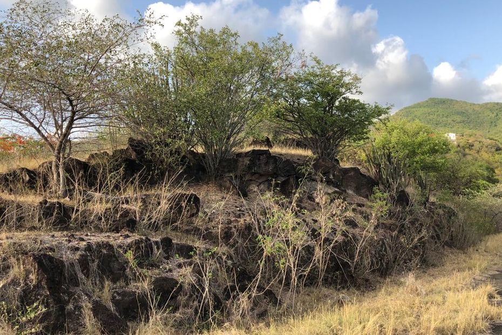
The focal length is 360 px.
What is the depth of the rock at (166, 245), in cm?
652.7
